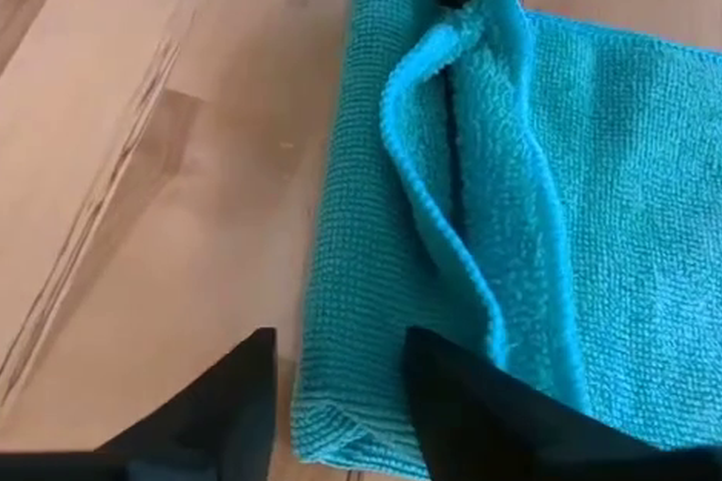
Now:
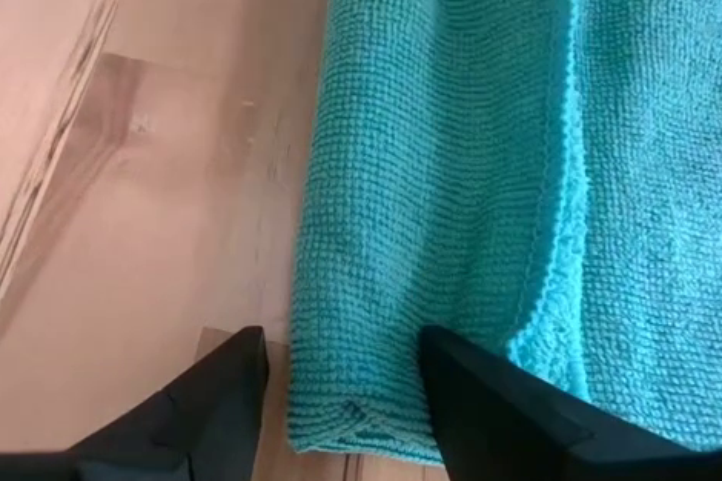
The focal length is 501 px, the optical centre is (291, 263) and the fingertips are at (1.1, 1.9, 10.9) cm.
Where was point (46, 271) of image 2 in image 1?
[101, 281]
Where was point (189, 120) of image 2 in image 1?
[236, 156]
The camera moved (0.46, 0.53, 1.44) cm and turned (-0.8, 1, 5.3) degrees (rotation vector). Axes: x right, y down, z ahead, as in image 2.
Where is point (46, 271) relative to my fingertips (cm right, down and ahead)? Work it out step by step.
Same point in image 1: (101, 281)
Lens distortion: small
With the camera's turn undone = (101, 281) rotated by (0.8, -1, -5.3) degrees = (93, 292)
Disparity in x = 93 - 46 = 47 px
Pixels from centre = 93 - 291 = -198 px
Depth = (focal length · move right - pixels from centre · move ahead) / disparity = (501 · 0.46 - (-198) · 1.44) / 47 = (230.46 - (-285.12)) / 47 = 515.58 / 47 = 11.0 cm
Right of the camera = (x - centre x) · depth / focal length = (46 - 291) · 11.0 / 501 = -5.4 cm
Down from the camera = (y - centre y) · depth / focal length = (271 - 263) · 11.0 / 501 = 0.2 cm
Offset = (right, down, depth) - fingertips = (-5.4, 0.2, 11.0) - (1.1, 1.9, 10.9) = (-6.5, -1.7, 0.1) cm
Would the fingertips close on that exact spot? no
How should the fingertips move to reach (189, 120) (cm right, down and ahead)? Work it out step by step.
Same point in image 1: (236, 156)
Lens distortion: small
With the camera's turn undone = (236, 156) rotated by (0.8, -1, -5.3) degrees = (217, 154)
Disparity in y = 154 - 120 = 34 px
Pixels from centre = 154 - 263 = -109 px
Depth = (focal length · move down - pixels from centre · move ahead) / disparity = (501 · 0.53 - (-109) · 1.44) / 34 = (265.53 - (-156.96)) / 34 = 422.49 / 34 = 12.4 cm
Right of the camera = (x - centre x) · depth / focal length = (189 - 291) · 12.4 / 501 = -2.5 cm
Down from the camera = (y - centre y) · depth / focal length = (120 - 263) · 12.4 / 501 = -3.5 cm
Offset = (right, down, depth) - fingertips = (-2.5, -3.5, 12.4) - (1.1, 1.9, 10.9) = (-3.6, -5.4, 1.5) cm
Would the fingertips close on that exact spot? no
